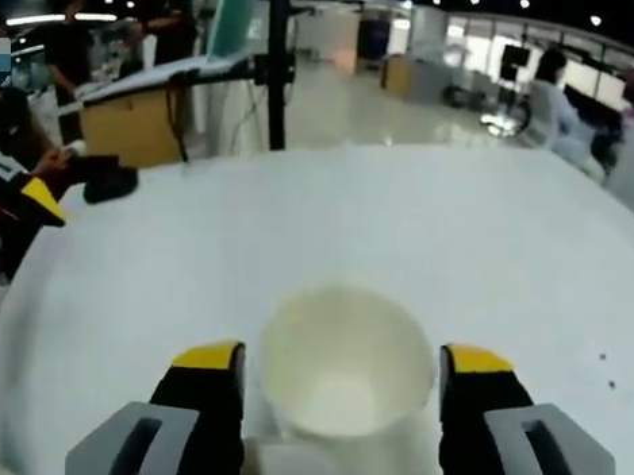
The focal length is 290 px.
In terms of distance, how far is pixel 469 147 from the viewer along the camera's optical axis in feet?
1.827

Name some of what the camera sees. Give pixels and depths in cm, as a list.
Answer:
- pole (279, 27): 42.0 cm
- paper cup (345, 385): 14.0 cm

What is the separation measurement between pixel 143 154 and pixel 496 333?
1.869 metres

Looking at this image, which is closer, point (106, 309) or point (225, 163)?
point (106, 309)

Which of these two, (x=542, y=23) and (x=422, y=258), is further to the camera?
(x=542, y=23)

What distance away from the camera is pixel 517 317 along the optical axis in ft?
0.685

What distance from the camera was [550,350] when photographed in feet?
0.576

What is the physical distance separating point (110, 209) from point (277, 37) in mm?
409

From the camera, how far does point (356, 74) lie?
5.099m

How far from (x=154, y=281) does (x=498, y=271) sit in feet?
1.110

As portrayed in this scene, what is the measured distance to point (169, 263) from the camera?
0.827ft

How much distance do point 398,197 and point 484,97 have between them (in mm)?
5242

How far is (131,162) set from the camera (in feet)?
4.833

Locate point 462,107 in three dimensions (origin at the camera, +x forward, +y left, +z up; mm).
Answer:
(4239, -2572, 2306)

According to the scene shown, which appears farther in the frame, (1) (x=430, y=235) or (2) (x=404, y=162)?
(2) (x=404, y=162)

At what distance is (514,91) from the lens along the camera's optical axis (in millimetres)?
3457

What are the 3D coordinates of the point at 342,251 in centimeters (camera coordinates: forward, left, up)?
(27.8, -2.5, -1.4)

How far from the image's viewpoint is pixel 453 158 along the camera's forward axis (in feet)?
1.617
